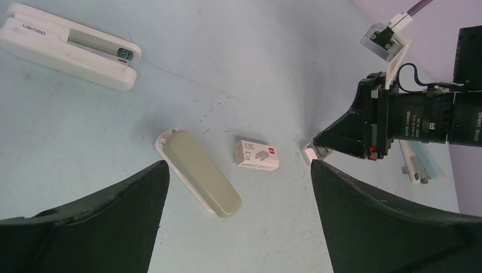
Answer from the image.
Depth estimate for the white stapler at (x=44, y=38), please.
Looks like 20.5 cm.
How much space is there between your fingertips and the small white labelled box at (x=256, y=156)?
Estimated at 15.5 cm.
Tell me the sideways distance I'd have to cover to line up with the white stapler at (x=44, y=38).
Looks like 16.6 cm to the left.
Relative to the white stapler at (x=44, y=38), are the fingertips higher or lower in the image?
In the image, the fingertips appear lower than the white stapler at (x=44, y=38).
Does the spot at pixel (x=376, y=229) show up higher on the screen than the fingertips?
No.
